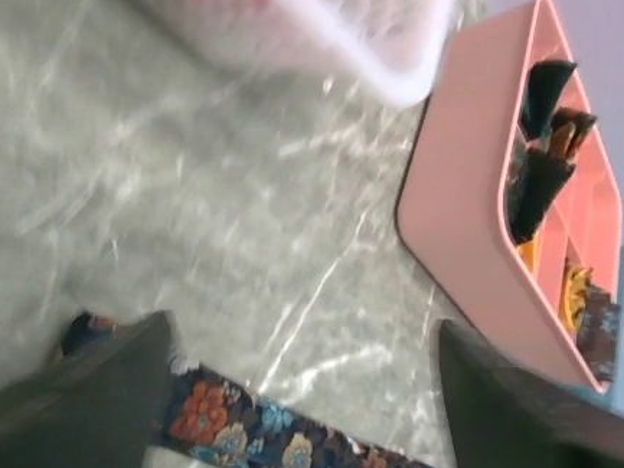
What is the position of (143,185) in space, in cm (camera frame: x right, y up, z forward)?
(-7.4, 2.1, 25.2)

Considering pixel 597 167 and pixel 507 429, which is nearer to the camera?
pixel 507 429

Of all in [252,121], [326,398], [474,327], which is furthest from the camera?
[474,327]

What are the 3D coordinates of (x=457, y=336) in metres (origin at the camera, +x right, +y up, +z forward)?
(0.033, -0.023, 0.126)

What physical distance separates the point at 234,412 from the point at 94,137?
135mm

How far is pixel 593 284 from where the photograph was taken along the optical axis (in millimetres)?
550

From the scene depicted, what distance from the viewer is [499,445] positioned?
0.306 feet

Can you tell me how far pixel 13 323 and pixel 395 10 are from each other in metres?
0.205

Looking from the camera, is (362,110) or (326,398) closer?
(326,398)

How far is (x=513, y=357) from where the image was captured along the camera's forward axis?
52.4 centimetres

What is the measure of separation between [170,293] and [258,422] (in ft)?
0.251

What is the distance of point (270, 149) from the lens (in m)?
0.316

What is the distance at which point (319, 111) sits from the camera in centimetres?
35.2

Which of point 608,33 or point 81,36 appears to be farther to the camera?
point 608,33

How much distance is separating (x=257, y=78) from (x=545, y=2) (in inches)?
10.81

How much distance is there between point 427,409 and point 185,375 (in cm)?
25.2

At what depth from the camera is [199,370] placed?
24.4 centimetres

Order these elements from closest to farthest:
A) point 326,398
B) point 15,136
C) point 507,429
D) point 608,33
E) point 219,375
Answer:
point 507,429 < point 15,136 < point 219,375 < point 326,398 < point 608,33

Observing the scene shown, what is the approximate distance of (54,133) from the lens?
0.729 ft

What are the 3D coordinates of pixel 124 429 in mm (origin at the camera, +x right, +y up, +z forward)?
(-38, -40, 114)

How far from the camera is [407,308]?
1.363ft

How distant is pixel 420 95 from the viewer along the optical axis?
230mm
